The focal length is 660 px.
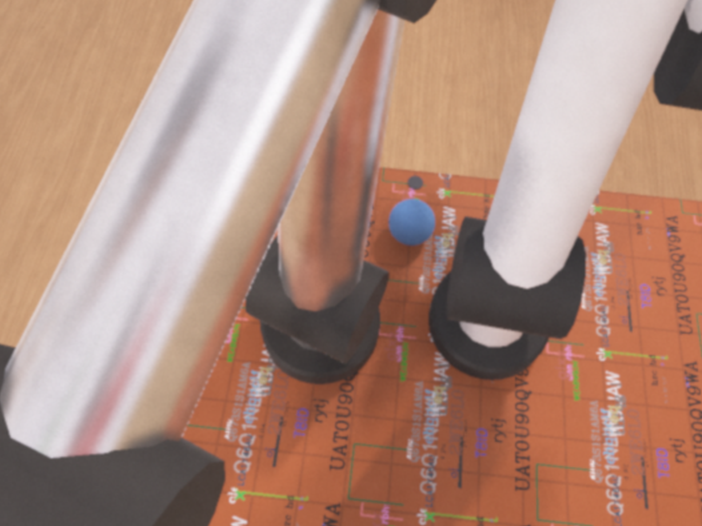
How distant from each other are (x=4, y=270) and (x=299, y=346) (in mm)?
1338

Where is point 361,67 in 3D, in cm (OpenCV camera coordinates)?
(0.6, -11.4, 37.9)

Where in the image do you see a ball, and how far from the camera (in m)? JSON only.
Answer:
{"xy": [411, 222], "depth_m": 0.770}

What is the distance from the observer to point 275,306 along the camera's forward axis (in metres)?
0.64

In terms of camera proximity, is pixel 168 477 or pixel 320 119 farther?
pixel 320 119

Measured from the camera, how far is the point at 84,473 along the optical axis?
0.25 meters

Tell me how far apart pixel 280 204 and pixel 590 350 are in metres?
0.57

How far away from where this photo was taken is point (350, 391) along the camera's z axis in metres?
0.73

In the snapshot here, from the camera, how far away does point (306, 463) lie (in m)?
0.70

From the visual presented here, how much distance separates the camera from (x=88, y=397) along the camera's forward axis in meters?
0.25

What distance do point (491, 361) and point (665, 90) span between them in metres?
0.34

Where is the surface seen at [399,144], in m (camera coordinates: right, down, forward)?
(0.145, -0.353, 1.947)

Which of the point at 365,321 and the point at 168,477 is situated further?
the point at 365,321

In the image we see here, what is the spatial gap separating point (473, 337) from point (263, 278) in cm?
24.5

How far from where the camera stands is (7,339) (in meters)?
1.67

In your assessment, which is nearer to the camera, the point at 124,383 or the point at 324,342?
the point at 124,383

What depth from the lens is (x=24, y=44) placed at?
2.09m

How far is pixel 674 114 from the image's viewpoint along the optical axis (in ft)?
6.62
